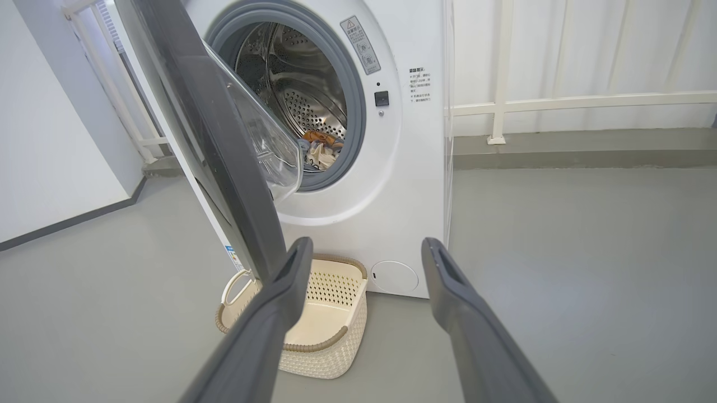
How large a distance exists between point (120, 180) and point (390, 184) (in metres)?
1.666

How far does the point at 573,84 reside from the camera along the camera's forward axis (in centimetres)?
99.8

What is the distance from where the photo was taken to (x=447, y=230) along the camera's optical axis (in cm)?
55.1

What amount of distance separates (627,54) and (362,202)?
1.131 meters

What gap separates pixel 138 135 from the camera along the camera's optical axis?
5.419 feet

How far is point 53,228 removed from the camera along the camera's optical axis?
1307mm

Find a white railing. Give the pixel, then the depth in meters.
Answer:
(560, 103), 1.012 meters

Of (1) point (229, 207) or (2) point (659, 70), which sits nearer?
(1) point (229, 207)

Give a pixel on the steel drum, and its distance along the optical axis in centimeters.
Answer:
(291, 79), 73.6 centimeters

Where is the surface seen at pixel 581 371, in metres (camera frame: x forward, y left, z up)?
(0.434, -0.366, -0.282)

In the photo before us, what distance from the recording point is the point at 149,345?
0.624 m

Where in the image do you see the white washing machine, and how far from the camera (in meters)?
[414, 184], 0.464 meters

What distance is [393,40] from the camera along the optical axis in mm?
364

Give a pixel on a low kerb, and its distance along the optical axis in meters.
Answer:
(588, 148), 0.994 meters

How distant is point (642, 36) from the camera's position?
0.870 meters

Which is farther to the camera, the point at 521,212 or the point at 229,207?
the point at 521,212

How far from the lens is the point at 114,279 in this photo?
888mm

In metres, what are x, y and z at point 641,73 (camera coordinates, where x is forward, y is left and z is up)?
(0.921, -1.006, 0.454)

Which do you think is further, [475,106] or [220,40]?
[475,106]

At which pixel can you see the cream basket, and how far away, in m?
[313, 313], 0.635 m

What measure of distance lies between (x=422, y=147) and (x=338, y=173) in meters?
0.168

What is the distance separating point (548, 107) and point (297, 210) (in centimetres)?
103.2
